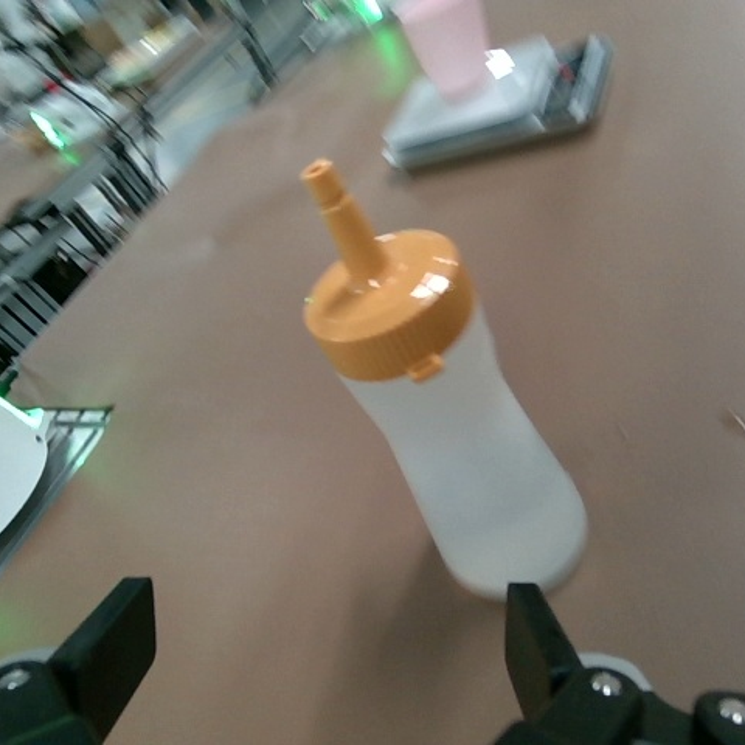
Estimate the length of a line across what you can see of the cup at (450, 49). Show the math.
True size ≈ 6.8 cm
Edges: (415, 52), (487, 47)
Apparent size = √((487 − 415)² + (52 − 47)²) = 72 px
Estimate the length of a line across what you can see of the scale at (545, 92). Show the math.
True size ≈ 20.1 cm
Edges: (392, 122), (606, 72)
Apparent size = √((606 − 392)² + (122 − 72)²) = 220 px
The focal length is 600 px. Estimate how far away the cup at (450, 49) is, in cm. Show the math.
Depth = focal length × true size ÷ apparent size = 600 × 6.8 ÷ 72 = 56.7 cm
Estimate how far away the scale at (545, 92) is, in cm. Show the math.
Depth = focal length × true size ÷ apparent size = 600 × 20.1 ÷ 220 = 54.8 cm
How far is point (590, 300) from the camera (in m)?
0.368
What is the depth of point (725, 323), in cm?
31.4
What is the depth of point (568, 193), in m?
0.454
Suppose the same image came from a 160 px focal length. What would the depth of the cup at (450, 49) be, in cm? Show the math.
Depth = focal length × true size ÷ apparent size = 160 × 6.8 ÷ 72 = 15.1 cm
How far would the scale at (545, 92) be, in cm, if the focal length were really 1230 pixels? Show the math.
Depth = focal length × true size ÷ apparent size = 1230 × 20.1 ÷ 220 = 112.4 cm
